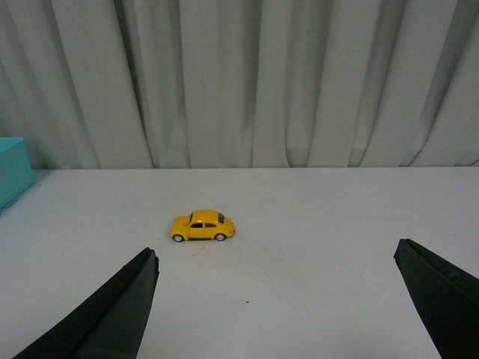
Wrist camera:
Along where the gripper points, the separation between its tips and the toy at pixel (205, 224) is 28.2 centimeters.
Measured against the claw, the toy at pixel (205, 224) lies left.
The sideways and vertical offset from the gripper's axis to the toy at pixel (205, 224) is 6.1 centimeters to the left and 20.9 centimeters down.
